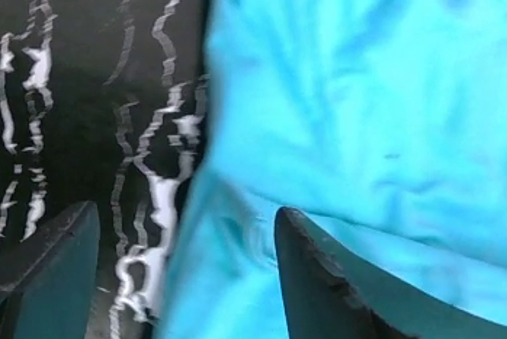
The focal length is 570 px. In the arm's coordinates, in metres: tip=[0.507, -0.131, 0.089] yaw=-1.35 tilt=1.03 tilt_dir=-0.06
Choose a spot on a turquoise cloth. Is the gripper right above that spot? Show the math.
Turquoise cloth: at (416, 80)
Going straight down, the gripper lands at: (102, 220)
Error right in the picture ≈ 0.153 m
Error up in the picture ≈ 0.069 m
Picture right, in the arm's axes = (cos(yaw), sin(yaw)) = (cos(-1.35), sin(-1.35)) = (0.219, -0.976)
Picture up, in the arm's axes = (-sin(yaw), cos(yaw)) = (0.976, 0.219)
Move = error right × picture right + error up × picture up = 0.153 × (0.219, -0.976) + 0.069 × (0.976, 0.219) = (0.101, -0.134) m
New position = tip + move = (0.507, -0.131) + (0.101, -0.134) = (0.608, -0.265) m
Length of the move = √(0.101² + (-0.134)²) = 0.168 m
Lined up (within 0.02 m)? 0.168 ≥ 0.02, so no
